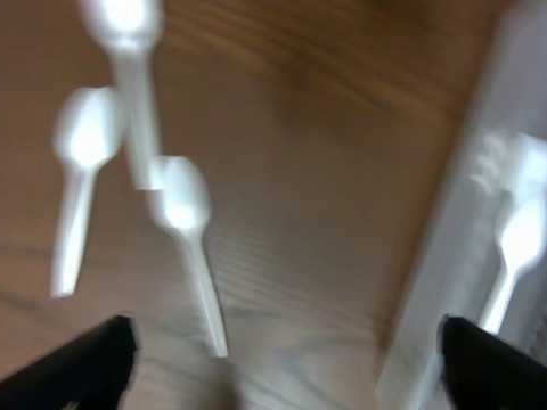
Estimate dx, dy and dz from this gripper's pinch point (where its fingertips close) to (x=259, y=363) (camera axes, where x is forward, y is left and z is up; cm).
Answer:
(21.8, 1.4, -10.1)

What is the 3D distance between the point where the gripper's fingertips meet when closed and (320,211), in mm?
208

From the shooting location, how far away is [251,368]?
0.314 metres

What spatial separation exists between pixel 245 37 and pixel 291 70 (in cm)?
4.3

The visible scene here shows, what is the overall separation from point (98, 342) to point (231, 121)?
23.1cm

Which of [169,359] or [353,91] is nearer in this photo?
[353,91]

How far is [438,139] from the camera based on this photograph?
290 millimetres

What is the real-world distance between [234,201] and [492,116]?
0.216 meters

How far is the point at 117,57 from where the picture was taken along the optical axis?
0.942 feet

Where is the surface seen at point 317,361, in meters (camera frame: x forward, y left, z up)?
(0.312, -0.037, -0.133)

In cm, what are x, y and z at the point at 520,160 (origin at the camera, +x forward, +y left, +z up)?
(28.9, -19.8, 3.6)

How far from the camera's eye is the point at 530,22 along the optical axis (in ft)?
0.913

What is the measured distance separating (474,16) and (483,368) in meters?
0.294

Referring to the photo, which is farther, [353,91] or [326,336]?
[326,336]

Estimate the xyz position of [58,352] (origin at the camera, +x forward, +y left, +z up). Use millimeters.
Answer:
(73, 42, -29)

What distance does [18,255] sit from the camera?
30.6 centimetres

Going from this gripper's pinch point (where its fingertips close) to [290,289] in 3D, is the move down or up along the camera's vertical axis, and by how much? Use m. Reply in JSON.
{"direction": "down", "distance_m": 0.036}

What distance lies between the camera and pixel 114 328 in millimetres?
89

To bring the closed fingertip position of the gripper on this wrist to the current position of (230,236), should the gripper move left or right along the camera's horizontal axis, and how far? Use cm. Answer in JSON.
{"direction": "left", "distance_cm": 3.6}

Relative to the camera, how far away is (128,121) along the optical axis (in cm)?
29.2

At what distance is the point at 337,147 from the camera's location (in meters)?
0.292

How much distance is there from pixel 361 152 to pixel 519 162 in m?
0.127

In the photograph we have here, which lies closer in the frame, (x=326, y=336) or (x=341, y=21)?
(x=341, y=21)

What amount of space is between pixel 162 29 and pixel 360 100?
0.532 feet

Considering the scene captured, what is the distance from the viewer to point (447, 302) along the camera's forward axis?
0.993 feet
